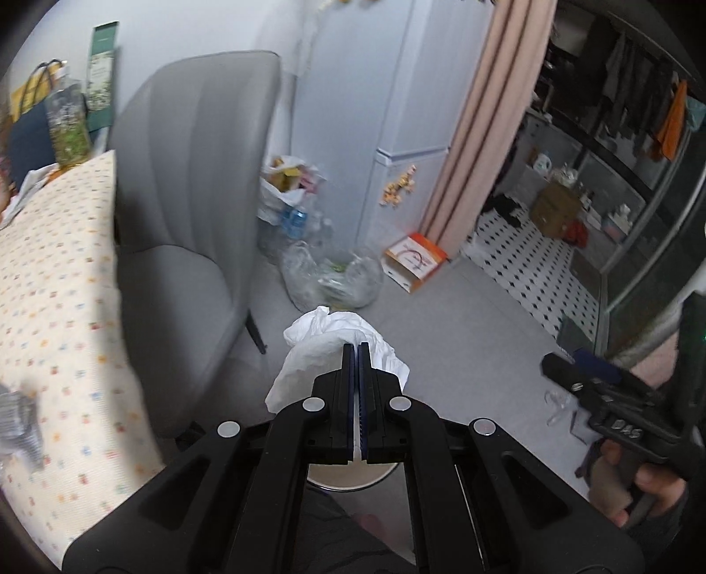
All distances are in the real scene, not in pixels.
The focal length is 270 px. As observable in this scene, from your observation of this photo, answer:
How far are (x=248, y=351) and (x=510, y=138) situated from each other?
130.0 cm

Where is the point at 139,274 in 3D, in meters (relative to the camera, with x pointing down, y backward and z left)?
(-0.021, -0.509, 0.519)

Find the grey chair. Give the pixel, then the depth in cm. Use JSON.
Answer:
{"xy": [185, 186], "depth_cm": 49.4}

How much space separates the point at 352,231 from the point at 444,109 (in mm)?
605

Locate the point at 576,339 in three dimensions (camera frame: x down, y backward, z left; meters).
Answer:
(0.355, -1.236, -1.399)

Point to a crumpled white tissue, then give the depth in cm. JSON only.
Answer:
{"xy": [328, 342], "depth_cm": 14.0}

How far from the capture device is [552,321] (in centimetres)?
129.0

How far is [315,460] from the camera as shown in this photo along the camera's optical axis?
6.6 cm

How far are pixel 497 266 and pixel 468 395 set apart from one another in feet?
2.930

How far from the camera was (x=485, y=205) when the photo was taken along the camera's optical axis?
1.872 metres

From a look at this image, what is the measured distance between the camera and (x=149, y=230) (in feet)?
1.780

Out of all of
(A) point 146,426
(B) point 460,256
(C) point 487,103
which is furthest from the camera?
(B) point 460,256

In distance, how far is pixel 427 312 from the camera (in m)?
1.162

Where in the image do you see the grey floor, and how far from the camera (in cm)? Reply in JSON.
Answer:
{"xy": [463, 326], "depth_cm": 115.0}

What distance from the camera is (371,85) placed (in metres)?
0.675

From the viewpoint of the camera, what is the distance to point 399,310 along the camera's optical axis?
1.144 metres

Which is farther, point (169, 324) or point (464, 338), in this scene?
point (464, 338)

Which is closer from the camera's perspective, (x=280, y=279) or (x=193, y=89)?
(x=193, y=89)

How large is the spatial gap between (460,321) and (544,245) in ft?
4.583

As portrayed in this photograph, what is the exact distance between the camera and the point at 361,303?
100.0 cm
